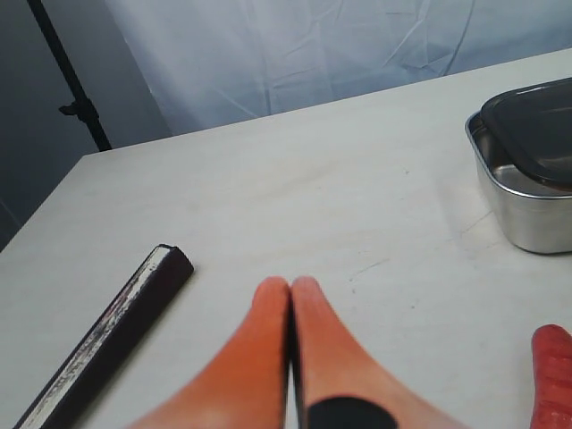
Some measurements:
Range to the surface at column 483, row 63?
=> 70.8 centimetres.
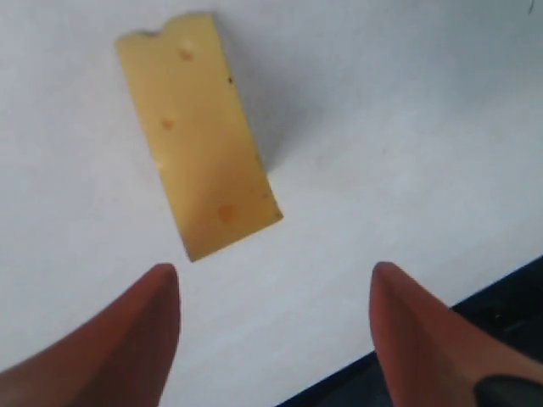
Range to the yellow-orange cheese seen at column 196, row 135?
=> 12.5 centimetres.
